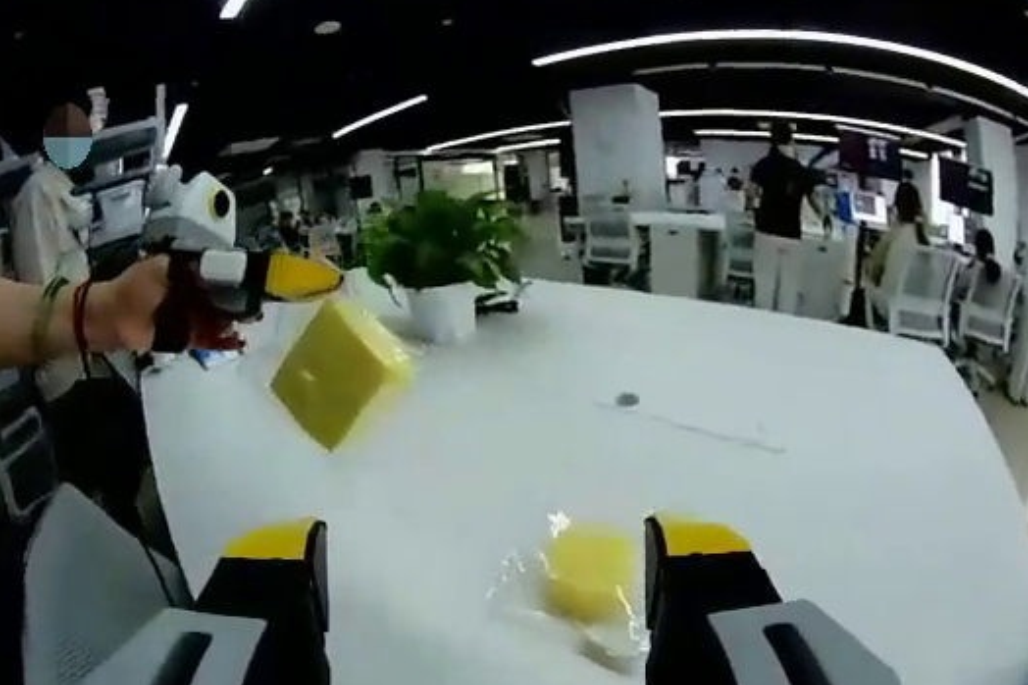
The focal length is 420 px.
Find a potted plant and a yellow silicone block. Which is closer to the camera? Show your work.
Potted plant: at (446, 246), depth: about 79.7 cm
Yellow silicone block: at (346, 364), depth: about 25.3 cm
Depths: 25.3 < 79.7
Closer to the camera: yellow silicone block
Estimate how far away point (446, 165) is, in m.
5.641
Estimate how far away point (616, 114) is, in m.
4.846
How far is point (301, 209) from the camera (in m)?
5.570
